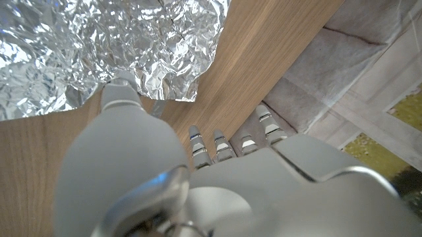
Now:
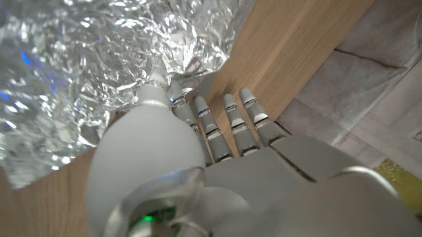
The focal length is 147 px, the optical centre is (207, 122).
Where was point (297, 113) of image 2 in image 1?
[283, 92]
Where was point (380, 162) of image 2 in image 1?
[355, 136]
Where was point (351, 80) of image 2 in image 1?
[336, 58]
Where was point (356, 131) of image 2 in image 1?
[336, 108]
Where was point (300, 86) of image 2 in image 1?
[288, 64]
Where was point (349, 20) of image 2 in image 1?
out of view
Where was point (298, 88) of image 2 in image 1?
[286, 66]
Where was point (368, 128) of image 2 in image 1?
[347, 104]
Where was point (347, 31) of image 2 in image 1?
[336, 7]
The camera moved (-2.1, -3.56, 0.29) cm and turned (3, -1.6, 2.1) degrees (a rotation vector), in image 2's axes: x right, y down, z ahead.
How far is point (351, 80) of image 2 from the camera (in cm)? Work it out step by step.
Match in image 1: (336, 58)
Lens distortion: small, but non-square pixels can throw off triangulation
Depth by eye ~ 28.2 cm
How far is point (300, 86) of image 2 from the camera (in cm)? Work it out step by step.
Match in image 1: (288, 64)
Lens distortion: small, but non-square pixels can throw off triangulation
Depth by eye ~ 33.0 cm
